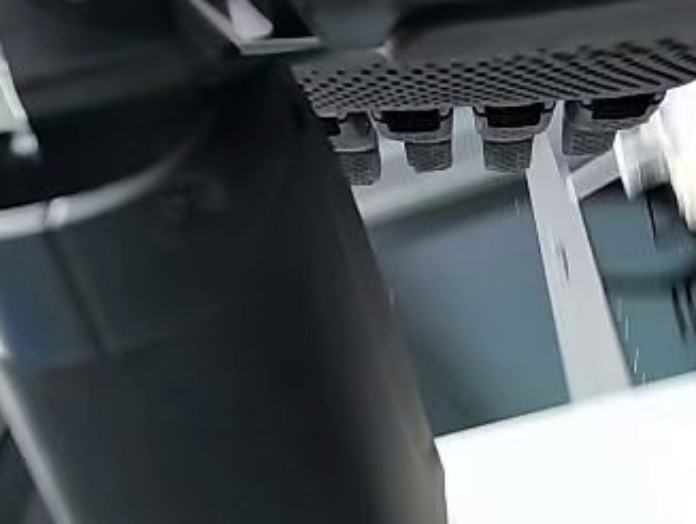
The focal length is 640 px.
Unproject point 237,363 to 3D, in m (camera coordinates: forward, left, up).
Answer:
(0.056, 0.009, -0.009)

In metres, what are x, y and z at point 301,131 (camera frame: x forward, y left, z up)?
(0.060, 0.004, 0.012)

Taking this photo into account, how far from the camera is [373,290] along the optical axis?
0.226ft

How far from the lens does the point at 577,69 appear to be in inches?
2.97

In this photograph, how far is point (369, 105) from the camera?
0.100 m

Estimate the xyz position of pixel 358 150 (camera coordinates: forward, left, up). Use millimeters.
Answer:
(137, -3, 23)

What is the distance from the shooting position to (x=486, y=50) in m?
0.061

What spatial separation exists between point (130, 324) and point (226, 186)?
0.52 inches

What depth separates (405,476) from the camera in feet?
0.227

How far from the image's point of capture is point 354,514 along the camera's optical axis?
6.4cm

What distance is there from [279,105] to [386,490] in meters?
0.039

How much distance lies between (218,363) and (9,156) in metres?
0.022

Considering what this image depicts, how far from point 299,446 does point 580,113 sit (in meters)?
0.090

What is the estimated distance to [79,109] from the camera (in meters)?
0.054

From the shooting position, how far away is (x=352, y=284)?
6.4 centimetres

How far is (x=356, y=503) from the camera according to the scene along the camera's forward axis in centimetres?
6.4

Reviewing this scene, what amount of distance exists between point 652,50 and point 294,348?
0.158 ft
